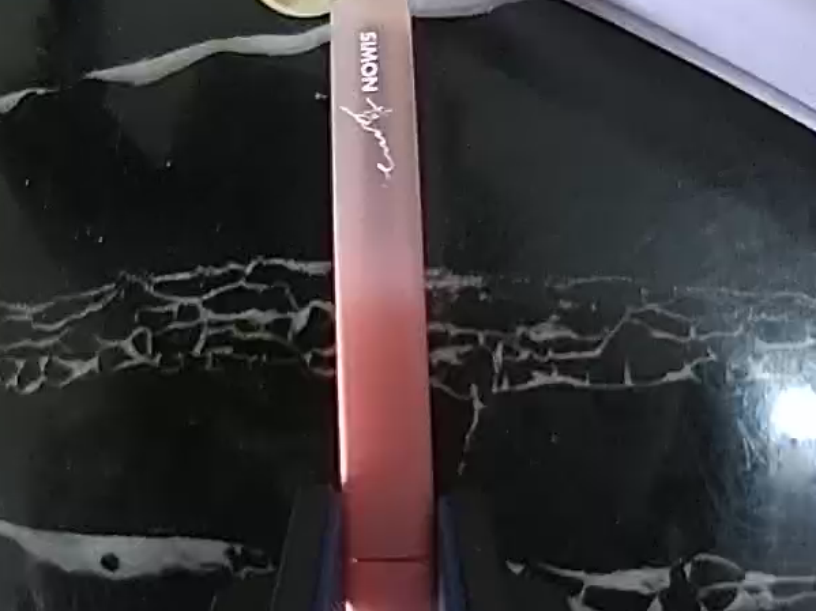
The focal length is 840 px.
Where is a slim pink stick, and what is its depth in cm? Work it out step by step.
Pixel: (388, 505)
Endpoints: (339, 404), (428, 400)
Size in pixels = √((428 - 339)² + (404 - 400)²) = 89 px
True size ≈ 1.3 cm
Depth = focal length · true size / size in pixels = 840 · 1.3 / 89 = 12.3 cm
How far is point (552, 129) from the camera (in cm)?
15.1
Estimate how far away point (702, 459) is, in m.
0.133
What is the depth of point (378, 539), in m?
0.119
